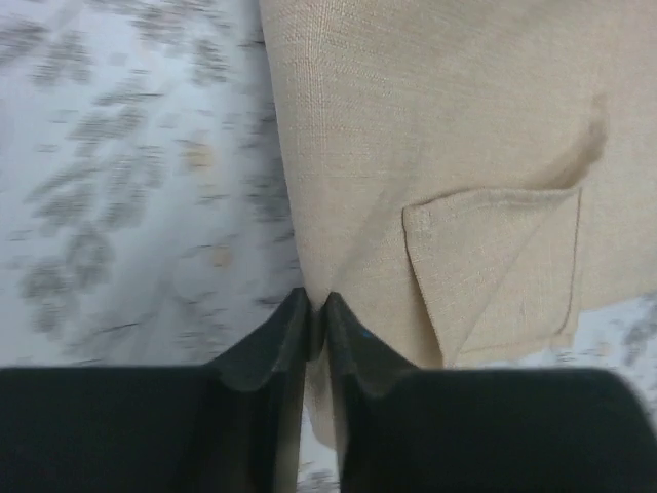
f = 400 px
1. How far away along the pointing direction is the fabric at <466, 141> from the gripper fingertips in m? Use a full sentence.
Along the gripper's pointing direction, the fabric at <466, 141> lies ahead of the fingertips by 0.080 metres.
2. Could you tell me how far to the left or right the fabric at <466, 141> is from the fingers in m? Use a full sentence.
The lateral shift required before the jaws line up with the fabric at <466, 141> is 0.070 metres to the right.
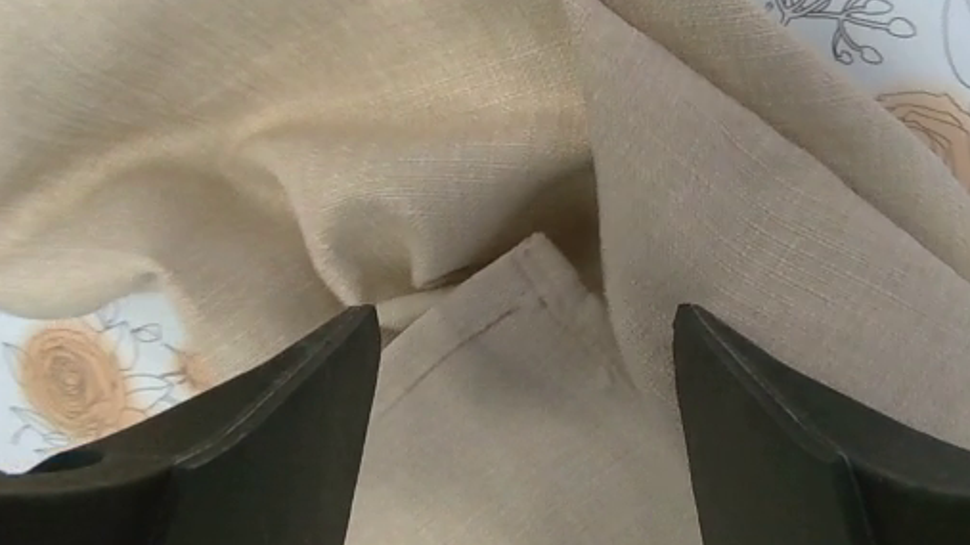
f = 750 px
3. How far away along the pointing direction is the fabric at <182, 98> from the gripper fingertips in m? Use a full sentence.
Along the gripper's pointing direction, the fabric at <182, 98> lies ahead of the fingertips by 0.061 metres.
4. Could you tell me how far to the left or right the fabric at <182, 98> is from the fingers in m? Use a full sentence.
The lateral shift required before the jaws line up with the fabric at <182, 98> is 0.085 metres to the left.
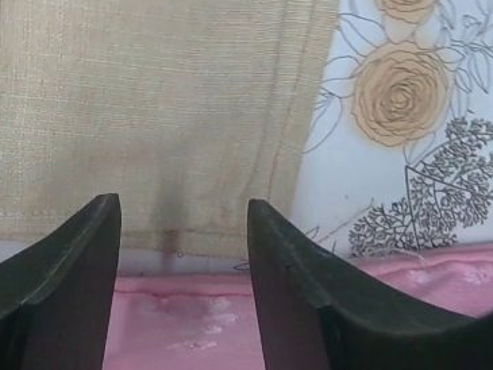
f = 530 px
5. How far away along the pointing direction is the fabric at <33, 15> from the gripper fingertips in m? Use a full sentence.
Along the gripper's pointing direction, the fabric at <33, 15> lies ahead of the fingertips by 0.062 metres.
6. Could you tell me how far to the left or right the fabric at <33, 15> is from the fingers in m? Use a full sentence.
The lateral shift required before the jaws line up with the fabric at <33, 15> is 0.050 metres to the left.
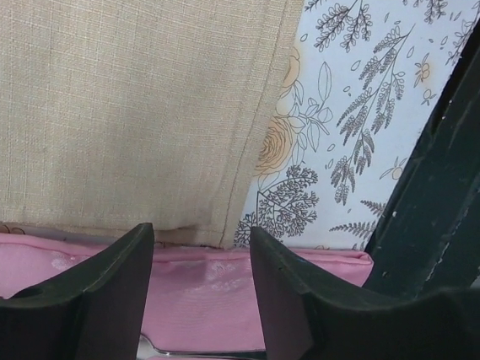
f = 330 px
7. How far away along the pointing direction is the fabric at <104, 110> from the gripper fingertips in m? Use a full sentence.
Along the gripper's pointing direction, the fabric at <104, 110> lies ahead of the fingertips by 0.051 metres.
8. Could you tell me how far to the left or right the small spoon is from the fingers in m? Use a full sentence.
The lateral shift required before the jaws line up with the small spoon is 0.035 metres to the left.
